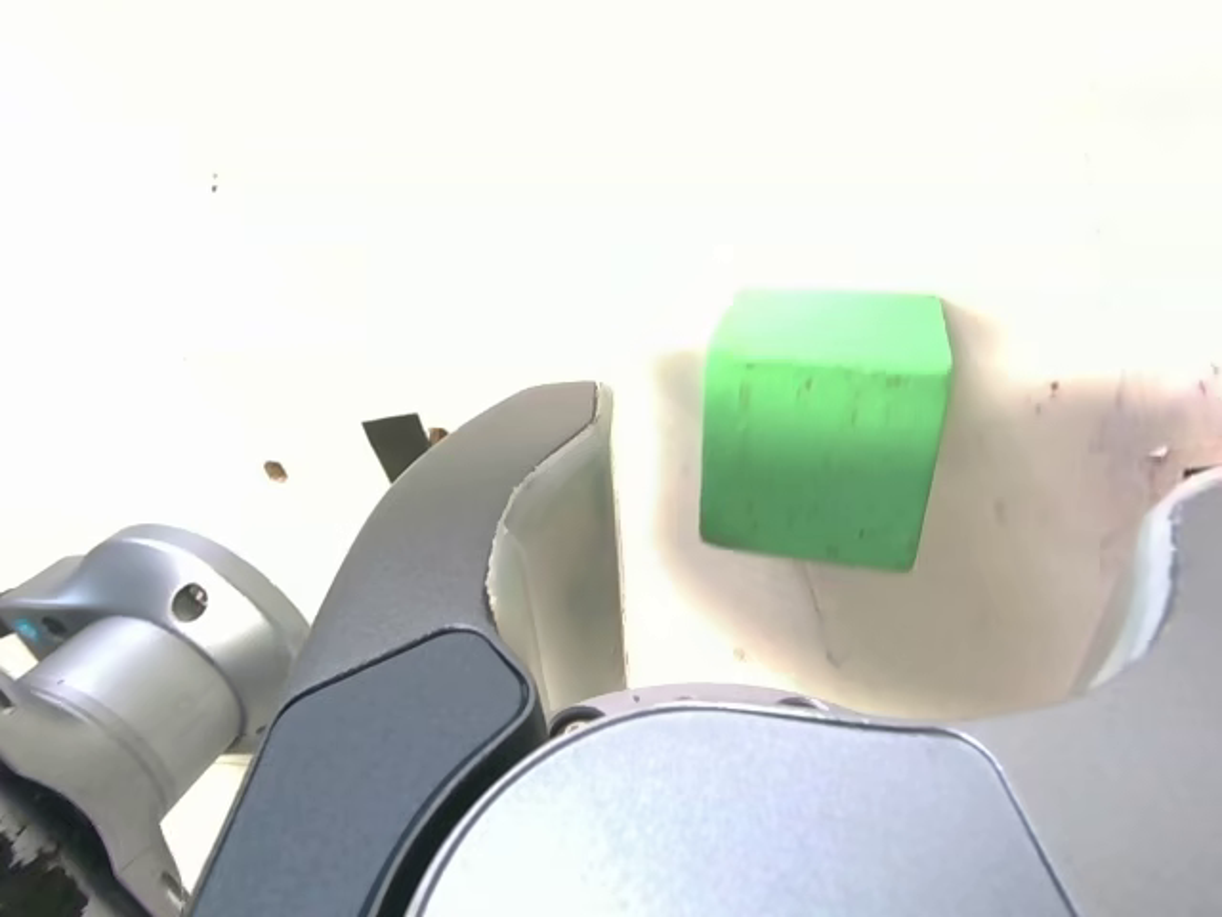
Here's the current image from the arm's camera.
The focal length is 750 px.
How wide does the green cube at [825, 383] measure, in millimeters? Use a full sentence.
The width of the green cube at [825, 383] is 38 millimeters.
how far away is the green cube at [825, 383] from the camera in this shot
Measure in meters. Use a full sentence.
The green cube at [825, 383] is at a depth of 0.120 meters.
